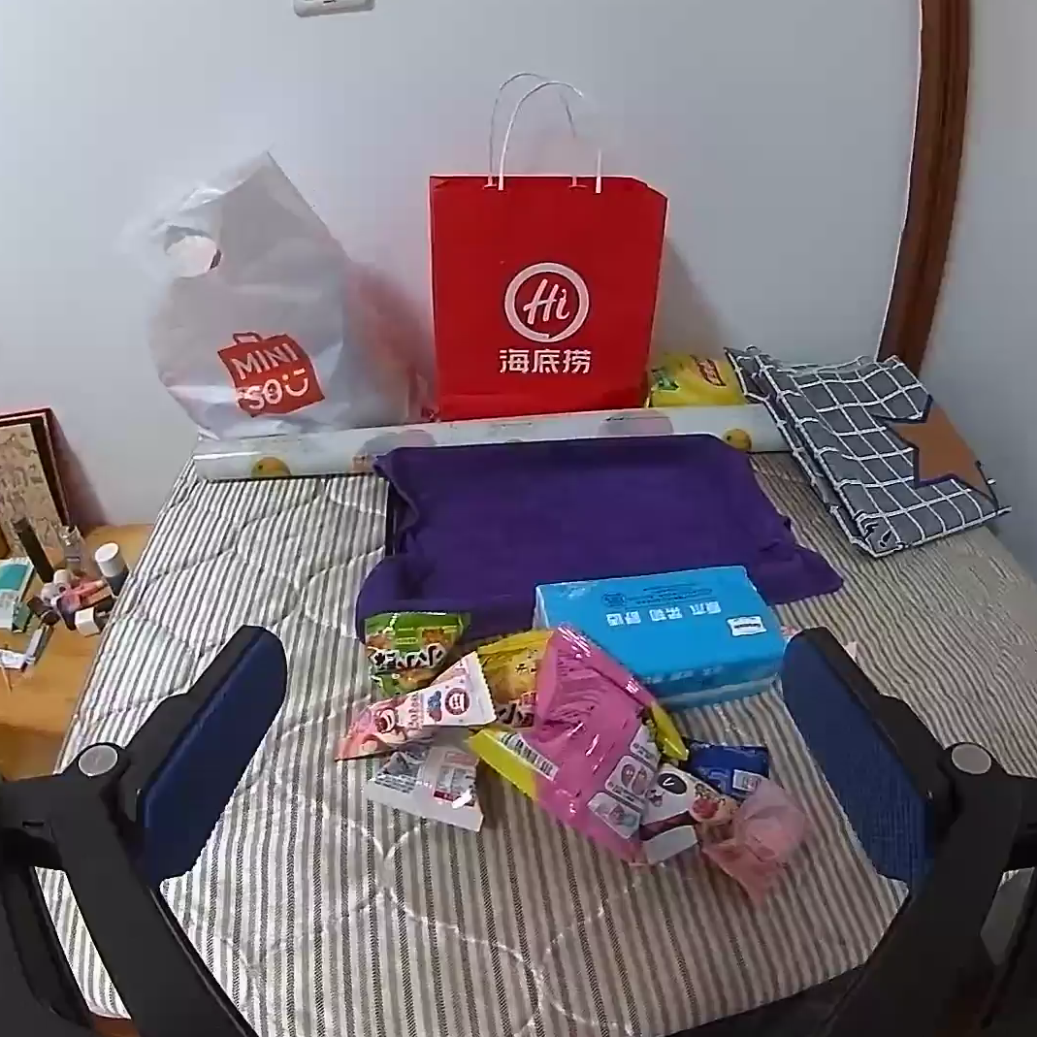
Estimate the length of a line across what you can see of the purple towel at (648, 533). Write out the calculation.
Physical span ≈ 34.1 cm
Endpoints: (387, 545), (789, 527)
Apparent span = √((789 - 387)² + (545 - 527)²) = 402 px
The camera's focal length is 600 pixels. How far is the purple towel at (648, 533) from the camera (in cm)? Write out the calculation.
Distance from the camera = focal length · physical span / apparent span = 600 · 34.1 / 402 = 50.9 cm
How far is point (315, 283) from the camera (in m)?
0.498
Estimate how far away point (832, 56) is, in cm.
57.3
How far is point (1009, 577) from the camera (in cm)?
47.4
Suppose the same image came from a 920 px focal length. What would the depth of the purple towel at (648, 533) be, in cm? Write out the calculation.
Distance from the camera = focal length · physical span / apparent span = 920 · 34.1 / 402 = 78.0 cm
